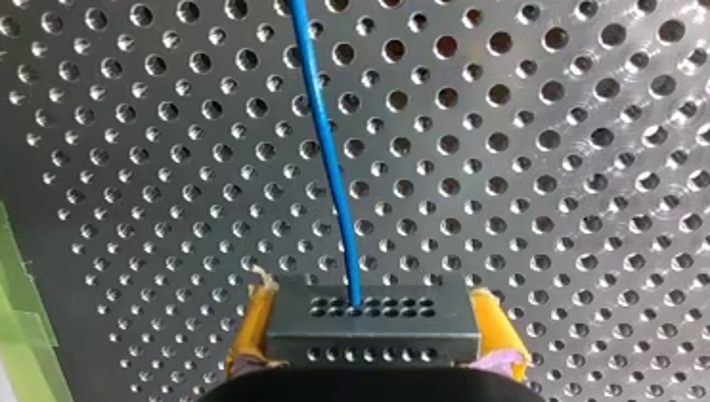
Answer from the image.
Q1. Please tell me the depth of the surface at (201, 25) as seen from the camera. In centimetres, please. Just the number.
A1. 23.5

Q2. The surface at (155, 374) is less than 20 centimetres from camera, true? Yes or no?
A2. No

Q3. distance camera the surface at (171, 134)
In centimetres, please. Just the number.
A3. 26.1

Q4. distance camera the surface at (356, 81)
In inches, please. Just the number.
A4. 9.3

